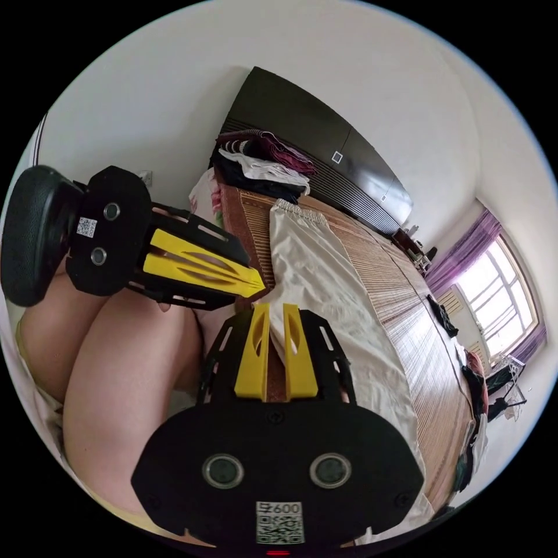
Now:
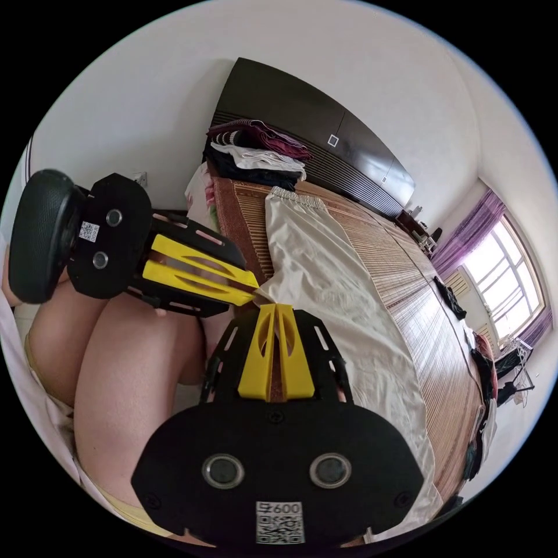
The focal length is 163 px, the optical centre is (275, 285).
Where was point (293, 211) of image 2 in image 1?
[296, 224]
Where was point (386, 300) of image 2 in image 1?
[381, 315]
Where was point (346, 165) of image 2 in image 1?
[348, 182]
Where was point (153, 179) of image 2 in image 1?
[158, 179]
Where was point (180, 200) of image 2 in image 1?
[184, 202]
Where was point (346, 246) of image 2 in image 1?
[345, 261]
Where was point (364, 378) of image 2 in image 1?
[359, 390]
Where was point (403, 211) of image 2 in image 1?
[399, 229]
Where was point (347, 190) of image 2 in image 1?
[347, 207]
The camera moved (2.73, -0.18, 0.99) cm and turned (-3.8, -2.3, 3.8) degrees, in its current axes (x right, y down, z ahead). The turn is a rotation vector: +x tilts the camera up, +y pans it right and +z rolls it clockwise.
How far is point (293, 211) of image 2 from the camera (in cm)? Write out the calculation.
In image 1: (296, 224)
Lens distortion: small
Corrected for the turn = (296, 224) rotated by (3.8, 2.3, -3.8) degrees = (299, 209)
Parallax in x = 299 − 293 = 6 px, too small to triangulate
Depth by eye ≈ 75.2 cm
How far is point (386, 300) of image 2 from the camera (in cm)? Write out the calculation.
In image 1: (381, 315)
Lens distortion: too large to triangulate
Depth by eye ≈ 73.5 cm
